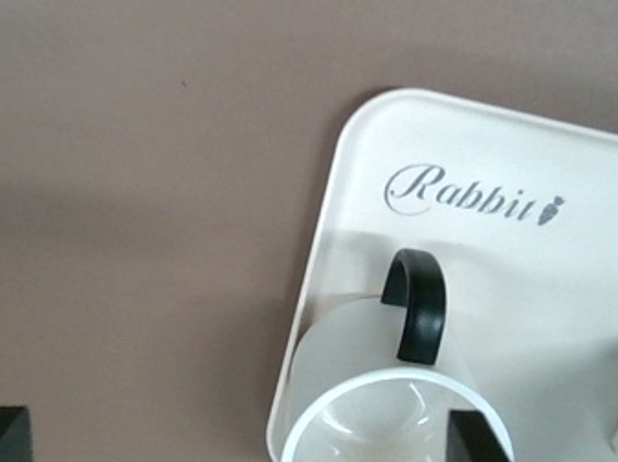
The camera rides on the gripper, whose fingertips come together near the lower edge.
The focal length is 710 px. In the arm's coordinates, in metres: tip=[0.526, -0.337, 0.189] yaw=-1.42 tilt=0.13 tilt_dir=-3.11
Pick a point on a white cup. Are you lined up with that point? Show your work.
White cup: at (360, 365)
Going straight down, the gripper lands at: (267, 220)
Error right in the picture ≈ 0.039 m
Error up in the picture ≈ -0.041 m
Picture right, in the arm's axes = (cos(yaw), sin(yaw)) = (cos(-1.42), sin(-1.42)) = (0.150, -0.989)
Picture up, in the arm's axes = (-sin(yaw), cos(yaw)) = (0.989, 0.150)
Move = error right × picture right + error up × picture up = 0.039 × (0.150, -0.989) + (-0.041) × (0.989, 0.150) = (-0.035, -0.045) m
New position = tip + move = (0.526, -0.337) + (-0.035, -0.045) = (0.491, -0.382) m
Length of the move = √((-0.035)² + (-0.045)²) = 0.057 m
Lined up (within 0.02 m)? 0.057 ≥ 0.02, so no
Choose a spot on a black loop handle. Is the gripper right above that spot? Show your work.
Black loop handle: at (413, 286)
Going straight down, the gripper lands at: (267, 220)
Error right in the picture ≈ 0.062 m
Error up in the picture ≈ -0.010 m
Picture right, in the arm's axes = (cos(yaw), sin(yaw)) = (cos(-1.42), sin(-1.42)) = (0.150, -0.989)
Picture up, in the arm's axes = (-sin(yaw), cos(yaw)) = (0.989, 0.150)
Move = error right × picture right + error up × picture up = 0.062 × (0.150, -0.989) + (-0.010) × (0.989, 0.150) = (-0.001, -0.063) m
New position = tip + move = (0.526, -0.337) + (-0.001, -0.063) = (0.525, -0.400) m
Length of the move = √((-0.001)² + (-0.063)²) = 0.063 m
Lined up (within 0.02 m)? 0.063 ≥ 0.02, so no
